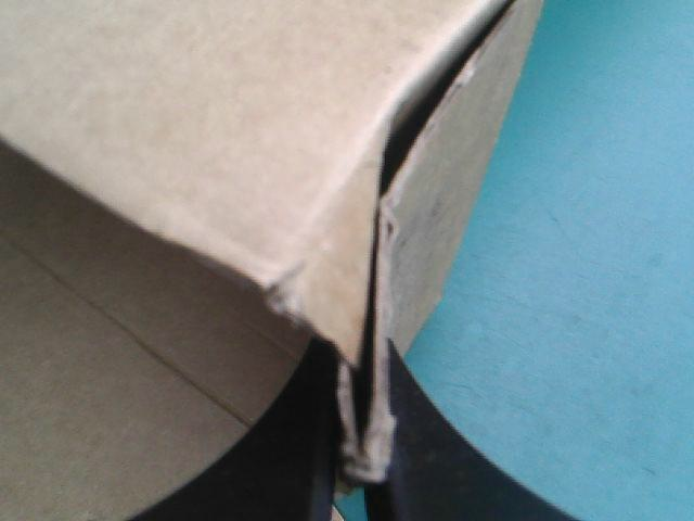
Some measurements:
Which one is deeper in the image, pixel x=516, y=455 or pixel x=528, y=67? Reply in plain English.
Pixel x=528, y=67 is the more distant one.

Which one is deeper in the image, pixel x=643, y=384 or pixel x=658, y=156? Reply in plain English.
I think pixel x=658, y=156.

How much distance lies between pixel x=647, y=505 and pixel x=643, y=384, point to point? Reply in plain English.
The distance is about 0.047 m.

